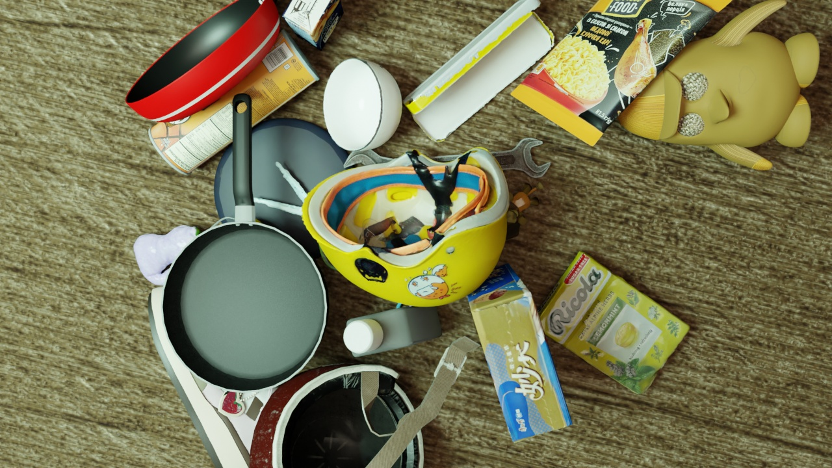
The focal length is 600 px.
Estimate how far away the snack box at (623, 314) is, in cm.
79.9
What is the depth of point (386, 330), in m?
0.709
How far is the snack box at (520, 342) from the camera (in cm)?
72.6
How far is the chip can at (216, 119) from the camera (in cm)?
77.0
